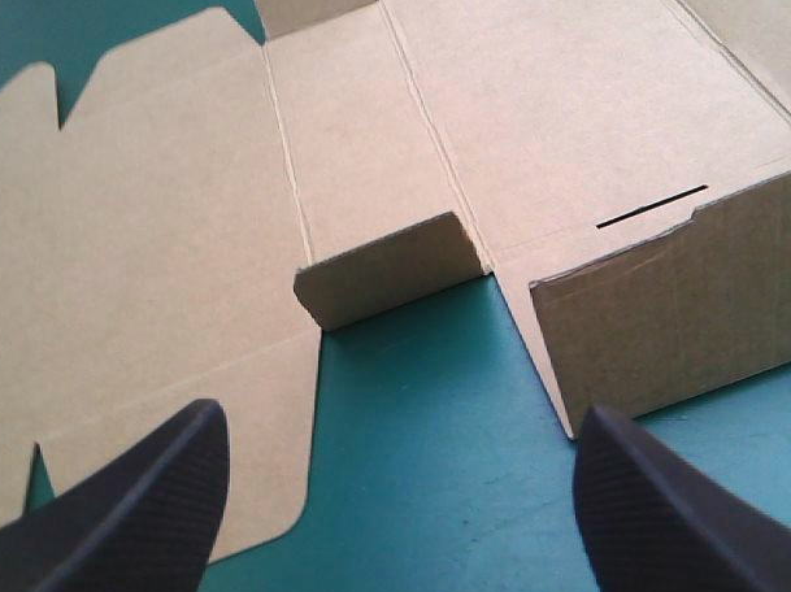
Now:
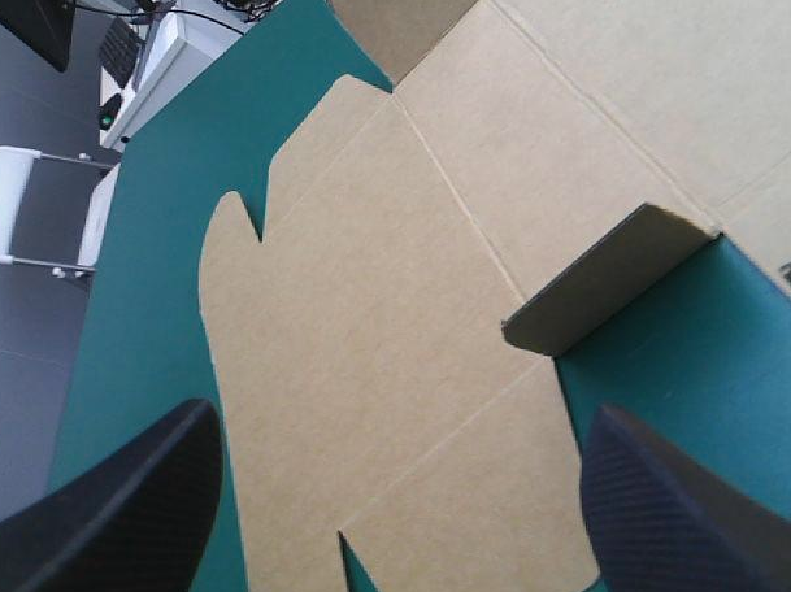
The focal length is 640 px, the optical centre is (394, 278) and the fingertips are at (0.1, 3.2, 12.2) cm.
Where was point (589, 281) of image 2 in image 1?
[382, 264]
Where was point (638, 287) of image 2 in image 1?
[415, 291]
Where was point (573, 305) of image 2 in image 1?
[361, 283]
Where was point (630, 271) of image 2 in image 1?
[416, 272]
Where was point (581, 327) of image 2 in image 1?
[357, 310]
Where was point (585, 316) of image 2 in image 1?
[365, 299]
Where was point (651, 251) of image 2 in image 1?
[438, 260]
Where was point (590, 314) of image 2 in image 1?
[369, 300]
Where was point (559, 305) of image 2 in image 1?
[350, 276]
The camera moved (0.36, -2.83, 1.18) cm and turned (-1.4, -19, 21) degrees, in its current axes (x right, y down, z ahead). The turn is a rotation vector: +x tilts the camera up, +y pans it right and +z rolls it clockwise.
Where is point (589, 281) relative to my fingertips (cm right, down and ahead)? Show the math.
Match in image 1: (382, 264)
Lens distortion: small
Without the rotation = (382, 264) rotated by (1.4, 19, -21) degrees = (589, 213)
Parallax in y = 213 - 281 = -68 px
Pixels from centre = 213 - 278 = -65 px
Depth = (focal length · move down - pixels from centre · move ahead) / parallax = (640 · (-2.83) - (-65) · 1.18) / (-68) = (-1811.2 - (-76.7)) / (-68) = -1734.5 / (-68) = 25.5 cm
Right of the camera = (x - centre x) · depth / focal length = (589 - 394) · 25.5 / 640 = 7.8 cm
Down from the camera = (y - centre y) · depth / focal length = (281 - 278) · 25.5 / 640 = 0.1 cm
From the fingertips = (right, down, depth) - fingertips = (7.8, 0.1, 25.5) - (0.1, 3.2, 12.2) = (7.7, -3.1, 13.3) cm
Is that point where the fingertips would close? no
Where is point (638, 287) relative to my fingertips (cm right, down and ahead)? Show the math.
Match in image 1: (415, 291)
Lens distortion: small
Without the rotation = (415, 291) rotated by (1.4, 19, -21) degrees = (634, 226)
Parallax in y = 226 - 287 = -61 px
Pixels from centre = 226 - 278 = -52 px
Depth = (focal length · move down - pixels from centre · move ahead) / parallax = (640 · (-2.83) - (-52) · 1.18) / (-61) = (-1811.2 - (-61.36)) / (-61) = -1749.84 / (-61) = 28.7 cm
Right of the camera = (x - centre x) · depth / focal length = (638 - 394) · 28.7 / 640 = 10.9 cm
Down from the camera = (y - centre y) · depth / focal length = (287 - 278) · 28.7 / 640 = 0.4 cm
From the fingertips = (right, down, depth) - fingertips = (10.9, 0.4, 28.7) - (0.1, 3.2, 12.2) = (10.8, -2.8, 16.5) cm
Is that point where the fingertips would close? no
